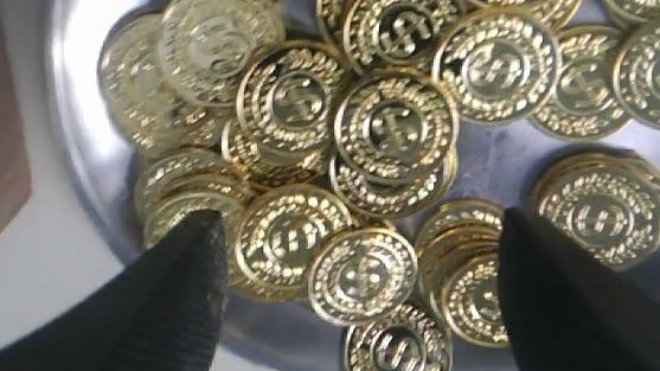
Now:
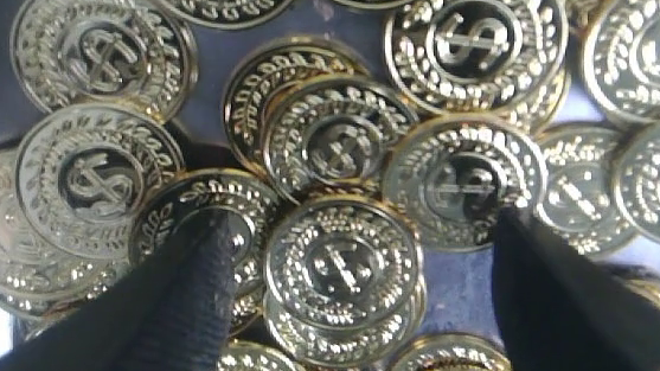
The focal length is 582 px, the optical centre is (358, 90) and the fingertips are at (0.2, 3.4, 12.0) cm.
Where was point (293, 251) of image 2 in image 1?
[358, 112]
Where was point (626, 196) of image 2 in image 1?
[622, 83]
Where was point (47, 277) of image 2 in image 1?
[168, 120]
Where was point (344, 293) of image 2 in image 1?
[393, 150]
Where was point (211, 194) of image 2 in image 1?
[300, 62]
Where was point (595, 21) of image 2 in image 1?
out of view
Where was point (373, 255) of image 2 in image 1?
[419, 121]
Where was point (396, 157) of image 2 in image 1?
[446, 40]
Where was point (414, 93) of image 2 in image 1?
out of view
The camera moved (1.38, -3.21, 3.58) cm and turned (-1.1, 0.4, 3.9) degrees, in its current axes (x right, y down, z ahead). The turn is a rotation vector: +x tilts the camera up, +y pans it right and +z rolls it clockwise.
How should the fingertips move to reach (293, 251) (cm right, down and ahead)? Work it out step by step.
In image 1: (358, 112)
Lens distortion: small
With the camera's turn undone = (358, 112) rotated by (1.1, -0.4, -3.9) degrees = (355, 101)
Shift in y = 101 - 251 = -150 px
Pixels from centre = 101 - 90 = 11 px
Depth = (focal length * move down - pixels from centre * move ahead) / shift = (582 * (-3.21) - 11 * 3.58) / (-150) = (-1868.22 - 39.38) / (-150) = -1907.6 / (-150) = 12.7 cm
Right of the camera = (x - centre x) * depth / focal length = (293 - 358) * 12.7 / 582 = -1.4 cm
Down from the camera = (y - centre y) * depth / focal length = (251 - 90) * 12.7 / 582 = 3.5 cm
From the fingertips = (right, down, depth) - fingertips = (-1.4, 3.5, 12.7) - (0.2, 3.4, 12.0) = (-1.6, 0.1, 0.7) cm
If I closed now, would that point be between the fingertips? maybe
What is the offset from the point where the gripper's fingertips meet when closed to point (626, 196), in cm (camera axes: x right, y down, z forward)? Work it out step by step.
In image 1: (622, 83)
Lens distortion: small
With the camera's turn undone = (622, 83) rotated by (1.1, -0.4, -3.9) degrees = (616, 54)
Shift in y = 54 - 196 = -142 px
Pixels from centre = 54 - 90 = -36 px
Depth = (focal length * move down - pixels from centre * move ahead) / shift = (582 * (-3.21) - (-36) * 3.58) / (-142) = (-1868.22 - (-128.88)) / (-142) = -1739.34 / (-142) = 12.2 cm
Right of the camera = (x - centre x) * depth / focal length = (626 - 358) * 12.2 / 582 = 5.6 cm
Down from the camera = (y - centre y) * depth / focal length = (196 - 90) * 12.2 / 582 = 2.2 cm
From the fingertips = (right, down, depth) - fingertips = (5.6, 2.2, 12.2) - (0.2, 3.4, 12.0) = (5.4, -1.2, 0.2) cm
If I closed now, would that point be between the fingertips? no
